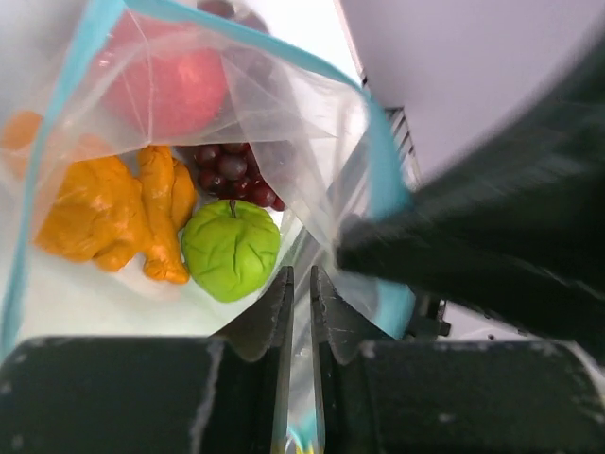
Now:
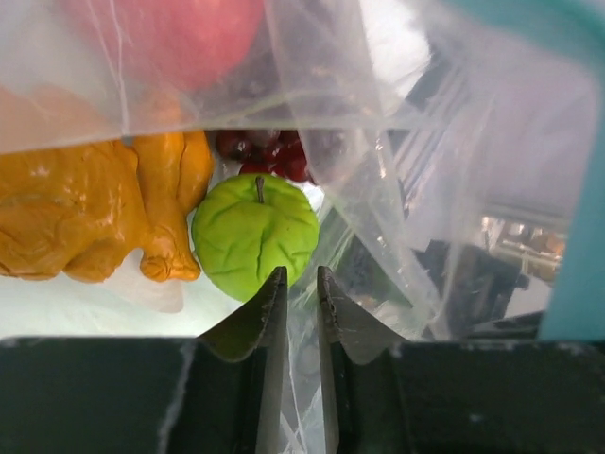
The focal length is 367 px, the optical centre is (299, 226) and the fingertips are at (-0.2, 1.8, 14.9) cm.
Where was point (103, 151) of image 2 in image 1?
[120, 177]
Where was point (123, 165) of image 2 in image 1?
[133, 188]
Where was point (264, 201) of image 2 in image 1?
[236, 217]
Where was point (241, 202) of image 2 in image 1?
[219, 217]
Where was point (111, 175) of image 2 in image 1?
[125, 193]
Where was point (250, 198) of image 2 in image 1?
[226, 215]
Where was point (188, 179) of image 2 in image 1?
[178, 204]
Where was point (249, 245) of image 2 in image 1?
[226, 247]
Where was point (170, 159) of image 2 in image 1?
[165, 186]
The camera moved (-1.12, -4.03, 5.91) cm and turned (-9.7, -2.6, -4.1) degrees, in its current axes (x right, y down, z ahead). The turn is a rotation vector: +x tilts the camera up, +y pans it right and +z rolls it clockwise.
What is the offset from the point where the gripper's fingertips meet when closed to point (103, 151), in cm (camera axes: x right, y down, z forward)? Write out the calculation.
Same point in image 1: (120, 177)
Lens distortion: small
With the camera's turn undone = (120, 177) rotated by (9.7, 2.6, 4.1) degrees = (140, 101)
Disparity in y = 101 − 151 = -50 px
Pixels from centre = 101 − 226 = -125 px
Depth = (focal length × move down − pixels from centre × move ahead) ÷ disparity = (367 × (-4.03) − (-125) × 5.91) ÷ (-50) = (-1479.01 − (-738.75)) ÷ (-50) = -740.26 ÷ (-50) = 14.8 cm
Right of the camera = (x − centre x) × depth ÷ focal length = (103 − 299) × 14.8 ÷ 367 = -7.9 cm
Down from the camera = (y − centre y) × depth ÷ focal length = (151 − 226) × 14.8 ÷ 367 = -3.0 cm
From the fingertips = (right, down, depth) − fingertips = (-7.9, -3.0, 14.8) − (-0.2, 1.8, 14.9) = (-7.7, -4.8, -0.1) cm
Between the fingers? no
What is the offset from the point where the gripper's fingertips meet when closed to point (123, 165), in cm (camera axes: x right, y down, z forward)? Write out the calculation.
Same point in image 1: (133, 188)
Lens distortion: small
With the camera's turn undone = (133, 188) rotated by (9.7, 2.6, 4.1) degrees = (153, 113)
Disparity in y = 113 − 165 = -52 px
Pixels from centre = 113 − 226 = -113 px
Depth = (focal length × move down − pixels from centre × move ahead) ÷ disparity = (367 × (-4.03) − (-113) × 5.91) ÷ (-52) = (-1479.01 − (-667.83)) ÷ (-52) = -811.18 ÷ (-52) = 15.6 cm
Right of the camera = (x − centre x) × depth ÷ focal length = (123 − 299) × 15.6 ÷ 367 = -7.5 cm
Down from the camera = (y − centre y) × depth ÷ focal length = (165 − 226) × 15.6 ÷ 367 = -2.6 cm
From the fingertips = (right, down, depth) − fingertips = (-7.5, -2.6, 15.6) − (-0.2, 1.8, 14.9) = (-7.3, -4.4, 0.7) cm
Between the fingers? no
